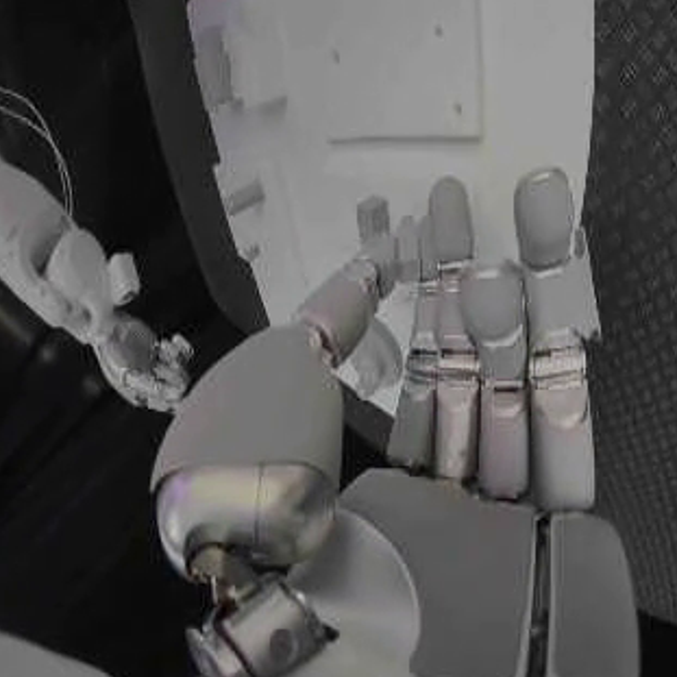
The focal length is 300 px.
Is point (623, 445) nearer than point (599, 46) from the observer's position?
No

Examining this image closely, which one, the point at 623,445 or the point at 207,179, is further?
the point at 207,179

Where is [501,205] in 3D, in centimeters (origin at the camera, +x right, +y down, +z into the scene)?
(8.0, -5.2, 12.3)

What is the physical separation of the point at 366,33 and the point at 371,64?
14mm

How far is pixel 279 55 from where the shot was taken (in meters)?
0.174

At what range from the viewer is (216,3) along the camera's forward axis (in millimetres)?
196

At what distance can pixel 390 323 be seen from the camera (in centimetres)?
23.3

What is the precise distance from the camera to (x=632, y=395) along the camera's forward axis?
110 mm

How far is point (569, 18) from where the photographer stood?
0.060m

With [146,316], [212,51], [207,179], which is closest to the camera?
[212,51]

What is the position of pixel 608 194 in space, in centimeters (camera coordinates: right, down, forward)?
(11.7, -4.8, 8.5)

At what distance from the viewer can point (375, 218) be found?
162 millimetres

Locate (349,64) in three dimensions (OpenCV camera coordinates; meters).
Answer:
(0.003, -0.125, 0.137)

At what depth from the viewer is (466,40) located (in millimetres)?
90

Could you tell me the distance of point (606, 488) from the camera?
14.5 centimetres

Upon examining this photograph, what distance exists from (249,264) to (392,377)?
0.912 ft

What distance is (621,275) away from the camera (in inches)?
3.70

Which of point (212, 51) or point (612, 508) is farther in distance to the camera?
point (212, 51)

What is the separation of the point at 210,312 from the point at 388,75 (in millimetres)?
1358

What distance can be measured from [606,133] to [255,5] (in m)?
0.243

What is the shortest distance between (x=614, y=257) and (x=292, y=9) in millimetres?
228

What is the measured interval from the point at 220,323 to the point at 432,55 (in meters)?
1.346

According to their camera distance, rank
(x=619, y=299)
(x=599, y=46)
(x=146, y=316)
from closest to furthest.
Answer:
1. (x=599, y=46)
2. (x=619, y=299)
3. (x=146, y=316)
